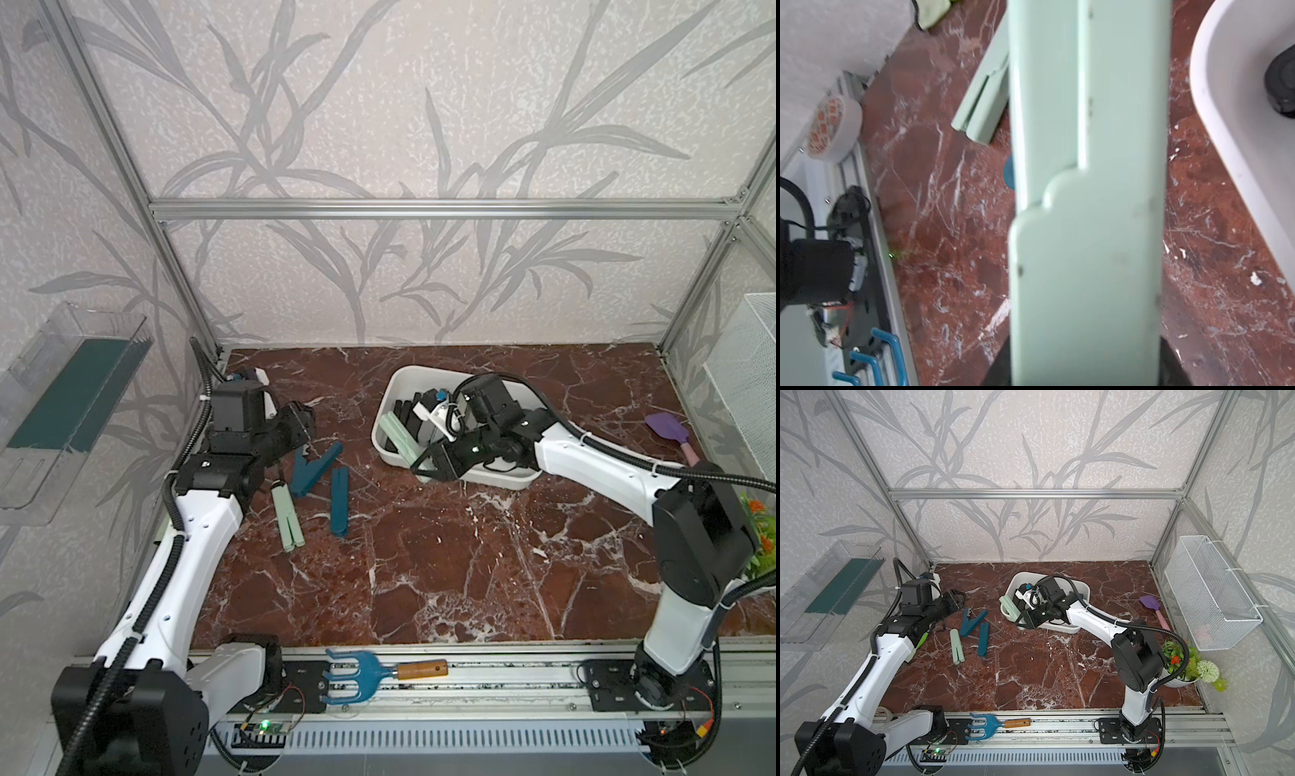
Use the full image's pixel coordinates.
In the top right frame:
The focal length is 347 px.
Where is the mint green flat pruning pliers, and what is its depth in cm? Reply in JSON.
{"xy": [1081, 107], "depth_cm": 6.3}
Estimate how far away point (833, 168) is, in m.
0.50
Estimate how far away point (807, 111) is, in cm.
58.3
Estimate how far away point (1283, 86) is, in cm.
18.5
